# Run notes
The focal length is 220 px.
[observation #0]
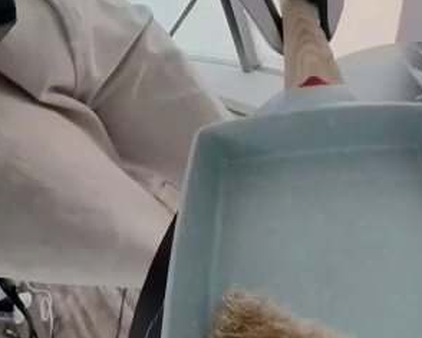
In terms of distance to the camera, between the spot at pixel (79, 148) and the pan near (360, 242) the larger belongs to the spot at pixel (79, 148).
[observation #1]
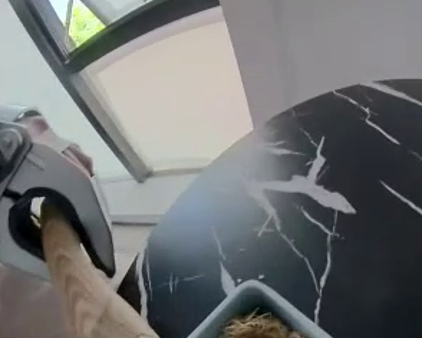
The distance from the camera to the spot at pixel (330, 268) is 10.8 centimeters.
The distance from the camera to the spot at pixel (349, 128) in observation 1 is 20.4 centimeters.
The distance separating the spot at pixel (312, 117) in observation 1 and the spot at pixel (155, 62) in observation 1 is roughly 93.0 centimeters.
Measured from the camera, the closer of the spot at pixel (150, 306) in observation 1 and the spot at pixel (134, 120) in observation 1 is the spot at pixel (150, 306) in observation 1.
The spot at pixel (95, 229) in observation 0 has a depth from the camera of 18.8 centimeters.
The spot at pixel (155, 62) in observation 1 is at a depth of 99.3 centimeters.
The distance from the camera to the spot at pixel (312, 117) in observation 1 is 24.0 centimeters.
